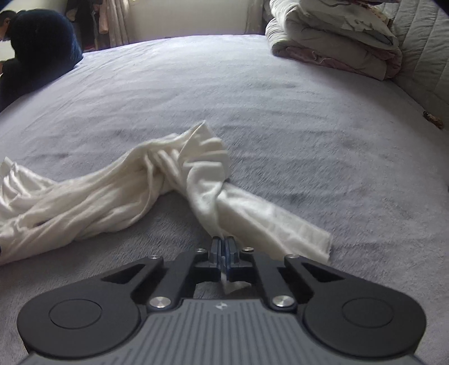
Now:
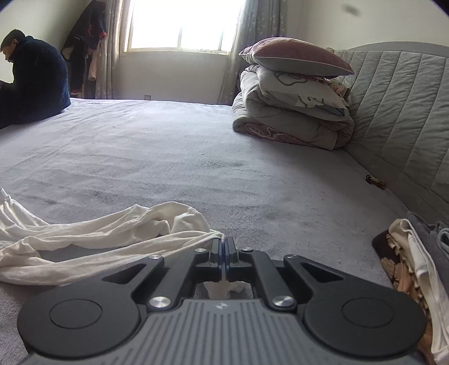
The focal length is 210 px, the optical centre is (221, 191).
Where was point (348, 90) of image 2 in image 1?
[391, 20]
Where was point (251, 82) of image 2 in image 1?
[287, 4]
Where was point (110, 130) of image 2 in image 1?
[132, 68]
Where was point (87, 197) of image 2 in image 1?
[108, 139]
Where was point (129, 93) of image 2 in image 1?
[147, 38]
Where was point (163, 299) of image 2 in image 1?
on the gripper
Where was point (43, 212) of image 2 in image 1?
[54, 168]
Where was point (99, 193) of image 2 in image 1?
[122, 131]
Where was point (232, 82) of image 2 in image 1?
[258, 15]
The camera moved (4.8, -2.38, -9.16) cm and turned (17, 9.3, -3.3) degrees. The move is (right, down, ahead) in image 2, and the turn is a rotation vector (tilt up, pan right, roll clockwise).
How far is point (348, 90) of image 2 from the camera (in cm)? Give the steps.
Same point in image 1: (391, 20)
Lens distortion: too large to triangulate
Depth: about 89.9 cm
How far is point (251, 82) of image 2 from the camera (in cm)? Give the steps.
Same point in image 1: (287, 4)
Lens distortion: too large to triangulate
Depth: about 85.2 cm
